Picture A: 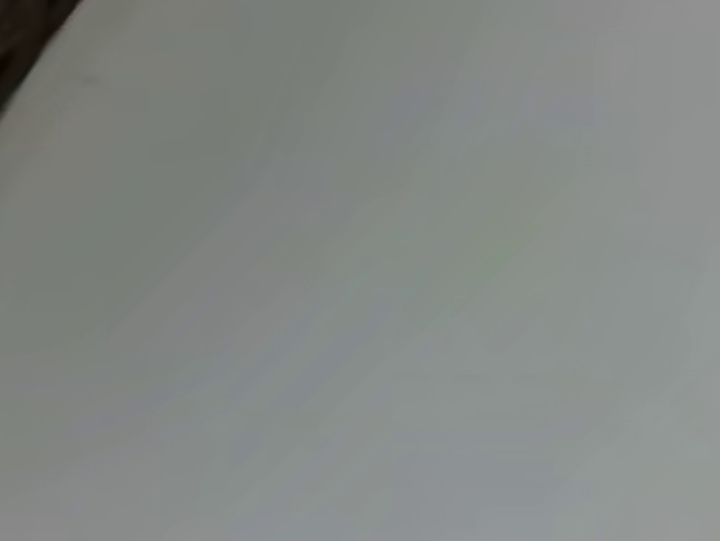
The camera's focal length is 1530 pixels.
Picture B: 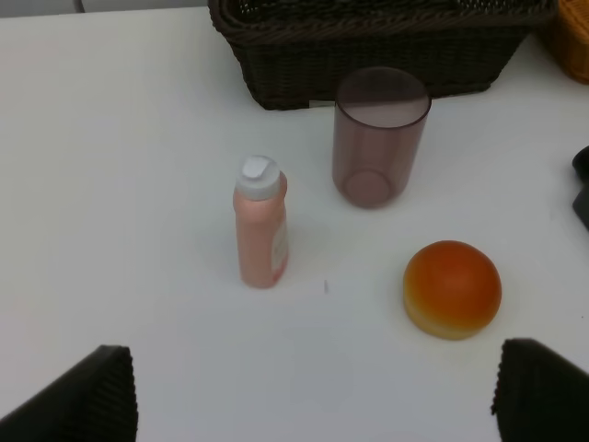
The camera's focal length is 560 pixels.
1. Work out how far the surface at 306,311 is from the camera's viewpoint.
40.7 centimetres
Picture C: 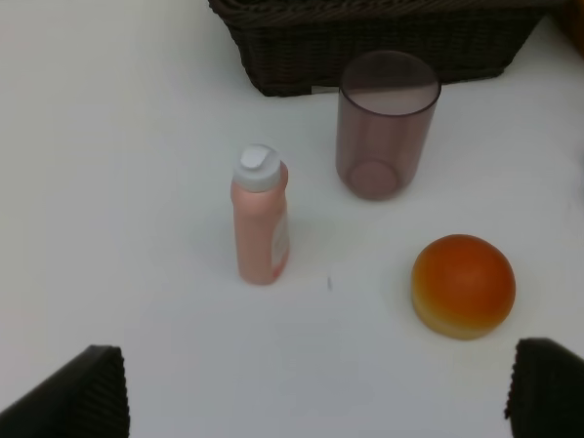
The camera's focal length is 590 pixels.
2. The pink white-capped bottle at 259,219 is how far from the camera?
35.2 centimetres
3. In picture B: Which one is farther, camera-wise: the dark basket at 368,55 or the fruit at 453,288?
The dark basket
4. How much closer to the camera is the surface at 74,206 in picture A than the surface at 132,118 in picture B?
18.9 centimetres
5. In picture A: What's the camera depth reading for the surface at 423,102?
31.5 centimetres
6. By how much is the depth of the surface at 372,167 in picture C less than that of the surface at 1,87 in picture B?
11.0 centimetres
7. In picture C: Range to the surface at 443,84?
54.6 centimetres
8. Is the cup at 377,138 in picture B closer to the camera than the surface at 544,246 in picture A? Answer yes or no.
No
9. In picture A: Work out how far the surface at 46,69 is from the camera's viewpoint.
32.6 centimetres
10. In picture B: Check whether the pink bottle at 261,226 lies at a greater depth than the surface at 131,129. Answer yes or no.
No
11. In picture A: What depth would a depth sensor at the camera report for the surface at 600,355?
31.7 centimetres
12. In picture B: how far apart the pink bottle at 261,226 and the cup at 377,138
10.5 centimetres
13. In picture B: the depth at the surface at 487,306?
37.1 centimetres
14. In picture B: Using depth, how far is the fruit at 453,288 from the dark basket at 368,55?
22.4 centimetres
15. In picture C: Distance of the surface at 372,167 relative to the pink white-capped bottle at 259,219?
11.4 centimetres
